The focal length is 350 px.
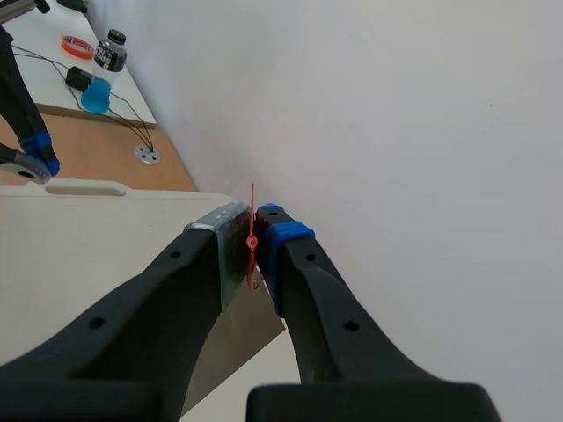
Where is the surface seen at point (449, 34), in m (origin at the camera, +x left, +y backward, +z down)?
(-0.244, -0.514, -0.264)

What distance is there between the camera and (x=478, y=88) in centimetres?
49.4

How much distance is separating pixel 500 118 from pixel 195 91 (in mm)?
745

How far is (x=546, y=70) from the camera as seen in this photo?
442 millimetres

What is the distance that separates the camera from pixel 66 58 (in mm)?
1003

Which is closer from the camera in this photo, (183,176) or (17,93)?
(17,93)

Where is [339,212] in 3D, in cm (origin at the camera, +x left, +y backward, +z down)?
(-10.1, -66.5, 0.6)

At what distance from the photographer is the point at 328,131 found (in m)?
0.669

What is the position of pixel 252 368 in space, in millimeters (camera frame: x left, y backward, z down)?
(43, -432, 201)

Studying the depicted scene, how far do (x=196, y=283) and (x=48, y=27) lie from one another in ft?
4.409

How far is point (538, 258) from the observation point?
0.462 metres

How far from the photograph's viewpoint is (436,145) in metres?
0.538

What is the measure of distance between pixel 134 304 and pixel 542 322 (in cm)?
56.6

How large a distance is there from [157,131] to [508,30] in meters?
0.915

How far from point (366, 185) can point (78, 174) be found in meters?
0.629

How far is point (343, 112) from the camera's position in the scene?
64.3cm

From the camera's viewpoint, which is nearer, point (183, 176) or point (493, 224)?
point (493, 224)

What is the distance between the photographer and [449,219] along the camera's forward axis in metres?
0.533

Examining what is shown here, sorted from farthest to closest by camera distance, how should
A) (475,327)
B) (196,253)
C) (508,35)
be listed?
1. (475,327)
2. (508,35)
3. (196,253)

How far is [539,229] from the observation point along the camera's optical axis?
459mm

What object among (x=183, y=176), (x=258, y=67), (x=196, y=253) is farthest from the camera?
(x=183, y=176)

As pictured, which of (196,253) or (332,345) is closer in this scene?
(332,345)

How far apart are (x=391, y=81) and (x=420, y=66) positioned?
5.1cm
